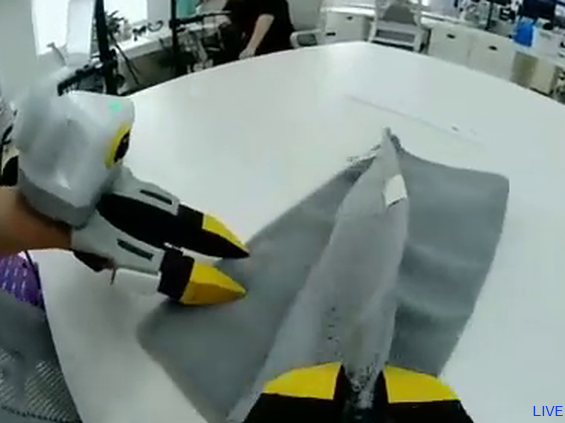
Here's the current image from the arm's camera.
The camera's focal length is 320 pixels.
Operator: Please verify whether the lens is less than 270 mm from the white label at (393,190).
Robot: yes
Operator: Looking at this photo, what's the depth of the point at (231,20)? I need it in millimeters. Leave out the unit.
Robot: 1899
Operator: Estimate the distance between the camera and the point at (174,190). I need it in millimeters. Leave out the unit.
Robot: 359
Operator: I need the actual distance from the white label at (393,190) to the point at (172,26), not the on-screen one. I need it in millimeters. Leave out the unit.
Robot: 1987
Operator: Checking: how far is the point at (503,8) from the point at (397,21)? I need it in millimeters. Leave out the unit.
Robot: 3507
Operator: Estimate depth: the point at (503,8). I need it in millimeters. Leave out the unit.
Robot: 3643
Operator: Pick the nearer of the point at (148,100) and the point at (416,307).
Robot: point at (416,307)
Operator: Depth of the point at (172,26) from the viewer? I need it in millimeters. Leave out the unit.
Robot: 1619
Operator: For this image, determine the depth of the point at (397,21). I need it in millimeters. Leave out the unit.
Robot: 2314
